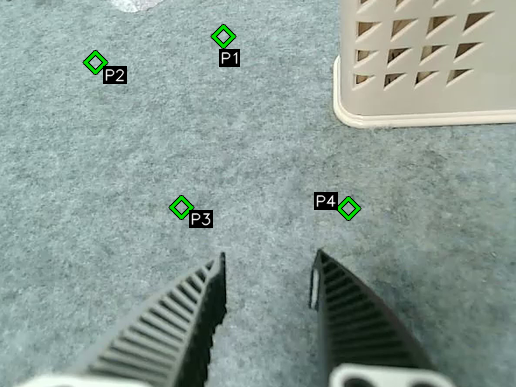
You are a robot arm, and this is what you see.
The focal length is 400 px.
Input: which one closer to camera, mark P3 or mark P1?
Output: Of mark P3 and mark P1, the camera is closer to mark P3.
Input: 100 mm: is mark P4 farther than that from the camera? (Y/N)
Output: Y
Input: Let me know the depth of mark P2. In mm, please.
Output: From the viewpoint of this photo, mark P2 is 282 mm away.
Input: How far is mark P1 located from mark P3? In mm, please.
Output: A string stretched from mark P1 to mark P3 would measure 133 mm.
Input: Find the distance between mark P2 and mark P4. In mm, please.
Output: The distance separating mark P2 and mark P4 is roughly 208 mm.
